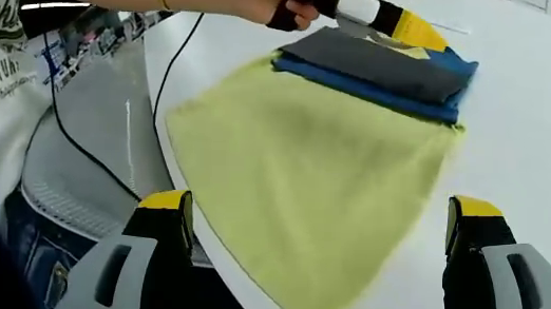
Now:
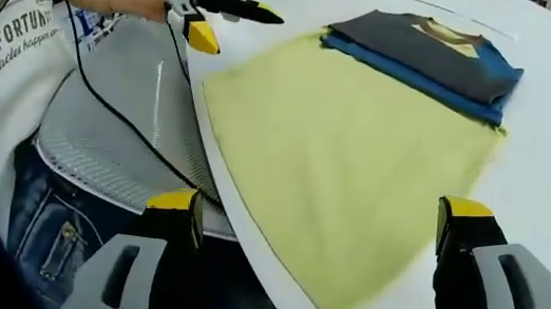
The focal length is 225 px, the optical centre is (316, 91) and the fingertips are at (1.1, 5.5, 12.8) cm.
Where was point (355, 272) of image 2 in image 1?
[327, 281]
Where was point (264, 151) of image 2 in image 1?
[226, 178]
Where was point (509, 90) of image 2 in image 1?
[463, 85]
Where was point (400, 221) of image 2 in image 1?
[364, 228]
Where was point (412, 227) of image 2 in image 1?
[377, 232]
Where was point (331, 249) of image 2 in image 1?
[301, 261]
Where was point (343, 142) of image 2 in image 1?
[300, 161]
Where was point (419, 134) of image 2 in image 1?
[373, 144]
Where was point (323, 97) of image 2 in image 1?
[277, 120]
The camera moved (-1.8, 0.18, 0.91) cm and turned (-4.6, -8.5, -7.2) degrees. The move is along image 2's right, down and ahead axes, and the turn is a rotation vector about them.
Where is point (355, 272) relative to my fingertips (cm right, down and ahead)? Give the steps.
In image 1: (327, 281)
Lens distortion: too large to triangulate
Depth ≈ 11.8 cm
Right of the camera ≈ 2.7 cm
Down from the camera ≈ 12.7 cm
From the fingertips = (right, down, depth) − fingertips = (2.7, 12.7, 11.8) − (1.1, 5.5, 12.8) = (1.6, 7.2, -1.0) cm
Is that point where the fingertips would close? no
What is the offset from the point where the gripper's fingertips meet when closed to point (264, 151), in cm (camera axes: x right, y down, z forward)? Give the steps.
In image 1: (226, 178)
Lens distortion: too large to triangulate
Depth ≈ 21.9 cm
Right of the camera ≈ -5.3 cm
Down from the camera ≈ 6.1 cm
From the fingertips = (right, down, depth) − fingertips = (-5.3, 6.1, 21.9) − (1.1, 5.5, 12.8) = (-6.4, 0.6, 9.1) cm
Is that point where the fingertips would close? no
